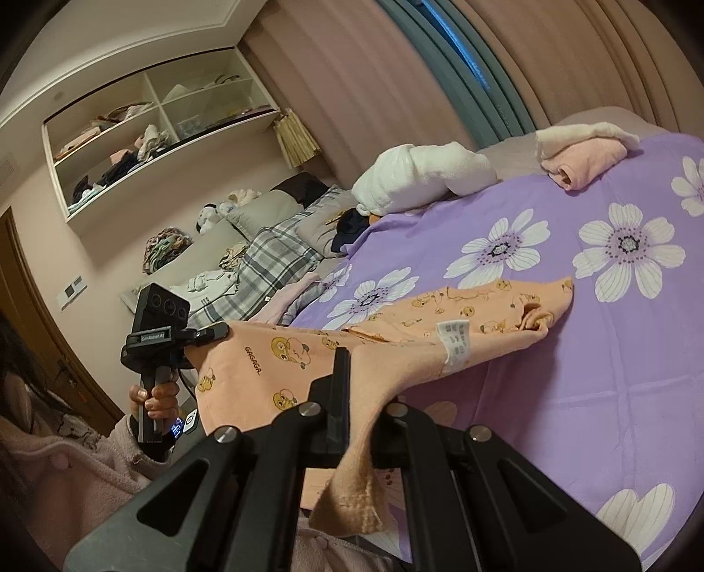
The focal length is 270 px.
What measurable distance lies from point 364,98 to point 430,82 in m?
0.437

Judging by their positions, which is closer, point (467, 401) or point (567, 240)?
point (467, 401)

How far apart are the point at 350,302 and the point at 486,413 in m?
0.509

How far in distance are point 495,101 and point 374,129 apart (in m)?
0.784

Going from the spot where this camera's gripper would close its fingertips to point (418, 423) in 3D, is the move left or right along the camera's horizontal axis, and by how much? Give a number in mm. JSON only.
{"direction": "right", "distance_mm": 20}

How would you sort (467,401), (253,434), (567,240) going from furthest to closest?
(567,240) → (467,401) → (253,434)

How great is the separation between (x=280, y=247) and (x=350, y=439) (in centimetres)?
124.8

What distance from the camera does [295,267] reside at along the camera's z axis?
119.8cm

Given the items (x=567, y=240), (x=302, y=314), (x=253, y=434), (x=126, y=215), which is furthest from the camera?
(x=126, y=215)

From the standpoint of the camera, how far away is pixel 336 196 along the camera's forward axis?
145.0 centimetres

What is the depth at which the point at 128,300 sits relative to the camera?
107.2cm

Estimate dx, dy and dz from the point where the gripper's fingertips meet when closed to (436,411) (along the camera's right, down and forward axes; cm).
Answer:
(9.9, 11.1, 15.8)

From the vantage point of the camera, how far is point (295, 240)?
1.335 m

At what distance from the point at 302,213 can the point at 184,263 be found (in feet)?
2.303

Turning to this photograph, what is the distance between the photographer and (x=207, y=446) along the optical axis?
5.9 centimetres

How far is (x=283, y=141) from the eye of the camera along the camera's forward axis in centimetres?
177.0

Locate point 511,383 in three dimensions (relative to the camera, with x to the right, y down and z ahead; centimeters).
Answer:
(18.1, 10.9, 25.6)

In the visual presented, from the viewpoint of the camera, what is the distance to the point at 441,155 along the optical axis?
640 mm

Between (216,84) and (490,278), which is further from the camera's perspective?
(216,84)

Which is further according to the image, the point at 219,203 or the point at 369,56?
the point at 219,203

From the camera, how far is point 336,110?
1.523 metres

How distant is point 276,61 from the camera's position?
1.432 meters

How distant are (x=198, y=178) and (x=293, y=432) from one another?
189.9cm

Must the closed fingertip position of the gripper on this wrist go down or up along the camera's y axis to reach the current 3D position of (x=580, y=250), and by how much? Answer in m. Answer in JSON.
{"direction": "up", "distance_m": 0.100}

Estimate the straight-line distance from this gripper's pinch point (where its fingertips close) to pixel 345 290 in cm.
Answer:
69.2

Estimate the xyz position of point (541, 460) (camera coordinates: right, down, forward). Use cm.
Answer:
(17.1, 15.7, 16.1)

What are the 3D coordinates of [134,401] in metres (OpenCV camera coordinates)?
(-0.285, 0.148, 0.243)
